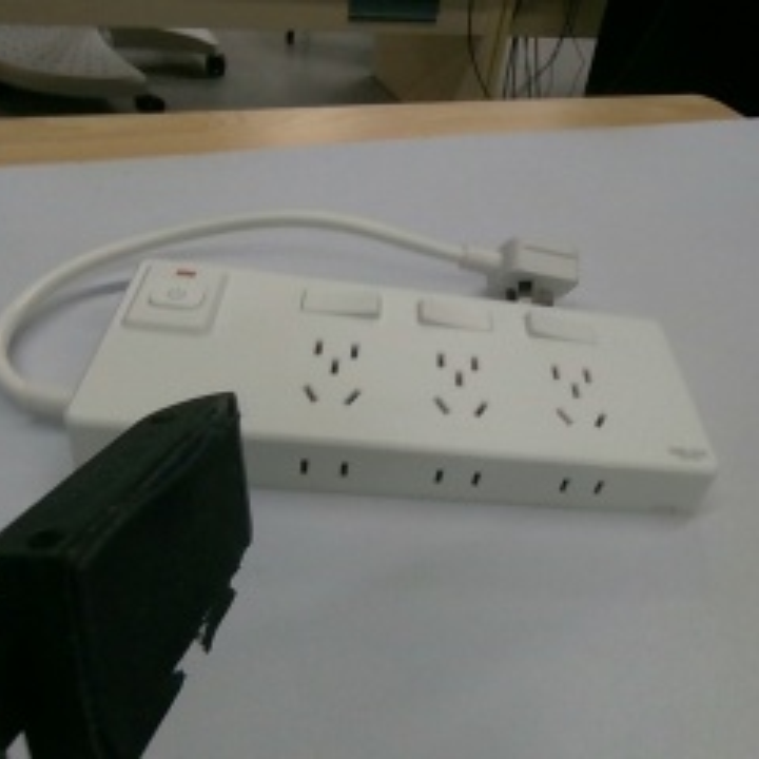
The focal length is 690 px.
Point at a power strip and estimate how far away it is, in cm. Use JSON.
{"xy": [422, 393], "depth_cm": 23.9}
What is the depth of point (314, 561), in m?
0.211
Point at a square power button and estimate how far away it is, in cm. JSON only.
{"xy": [175, 305], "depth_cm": 24.2}
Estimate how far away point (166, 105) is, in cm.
173.0
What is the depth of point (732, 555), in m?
0.247
